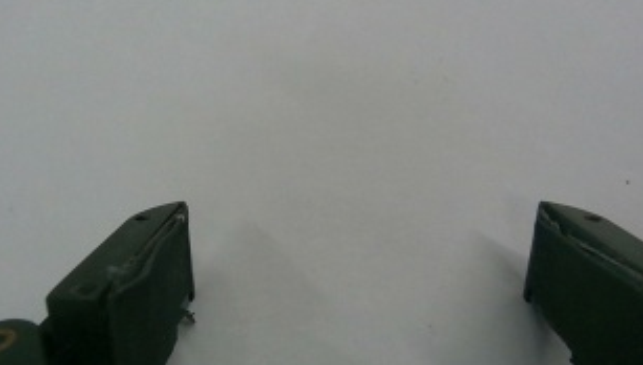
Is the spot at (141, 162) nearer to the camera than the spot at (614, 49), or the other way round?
the spot at (141, 162)
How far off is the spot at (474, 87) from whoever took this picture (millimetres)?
approximately 136 millimetres
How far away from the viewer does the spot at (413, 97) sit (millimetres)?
approximately 134 millimetres
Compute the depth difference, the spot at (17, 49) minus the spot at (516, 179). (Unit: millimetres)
approximately 26 millimetres
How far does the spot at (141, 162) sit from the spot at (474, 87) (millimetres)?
approximately 97 millimetres
